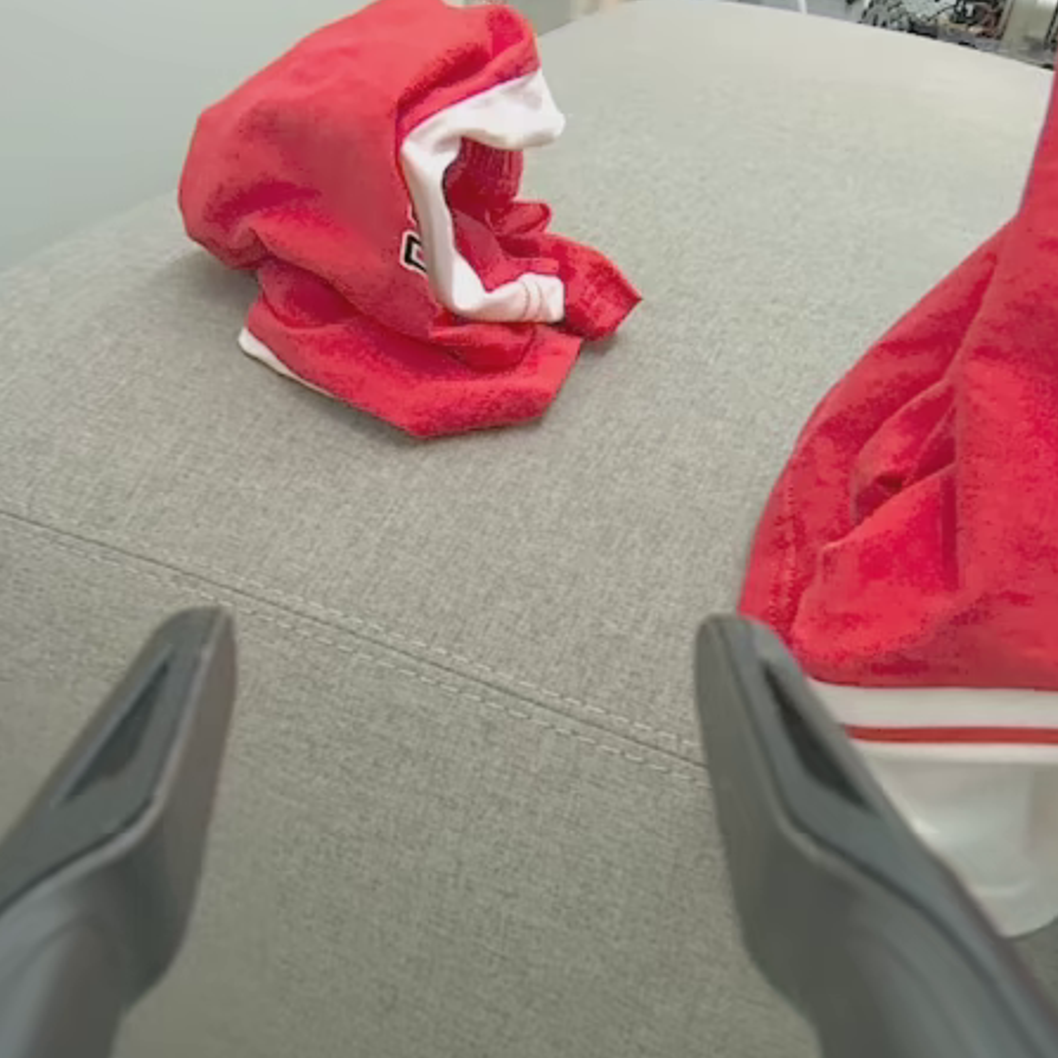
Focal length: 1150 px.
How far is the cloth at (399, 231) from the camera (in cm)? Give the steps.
Real size: about 14.1 cm
Opposite edges: (319, 32), (478, 428)
Size in the image = sqrt((478 - 319)^2 + (428 - 32)^2) = 427 px
Distance from the camera = focal length * real size / size in the image = 1150 * 14.1 / 427 = 38.0 cm
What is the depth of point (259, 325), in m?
0.395
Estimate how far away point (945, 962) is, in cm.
7.6
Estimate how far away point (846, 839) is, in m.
0.086
